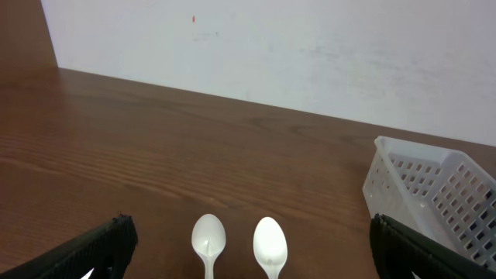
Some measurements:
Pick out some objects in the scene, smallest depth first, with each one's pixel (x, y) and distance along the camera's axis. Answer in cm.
white plastic spoon: [270, 243]; 27.3 cm
white plastic spoon: [208, 238]; 27.4 cm
white plastic basket: [442, 194]; 36.2 cm

